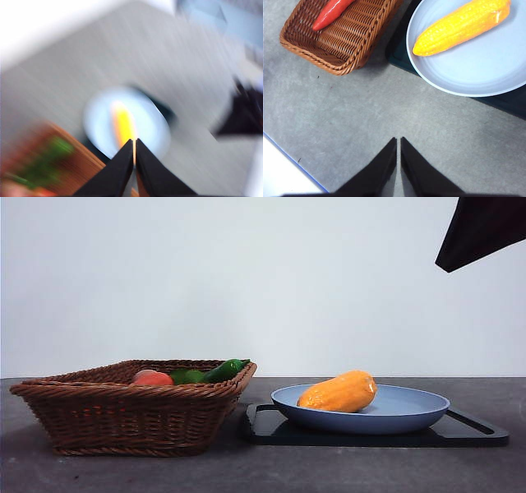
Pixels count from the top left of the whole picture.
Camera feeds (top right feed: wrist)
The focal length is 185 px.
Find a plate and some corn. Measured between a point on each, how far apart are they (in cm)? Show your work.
Plate: pixel (468, 69), depth ≈ 26.4 cm
Corn: pixel (462, 26), depth ≈ 24.2 cm
Difference across the image ≈ 5.6 cm
Depth difference = 26.4 − 24.2 = 2.2 cm
Total distance = √(difference across the image² + depth difference²) = √(5.6² + 2.2²) = 6.0 cm
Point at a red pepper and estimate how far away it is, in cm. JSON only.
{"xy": [330, 13], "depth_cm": 34.8}
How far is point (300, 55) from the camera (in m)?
0.311
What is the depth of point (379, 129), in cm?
29.1
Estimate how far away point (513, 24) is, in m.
0.257
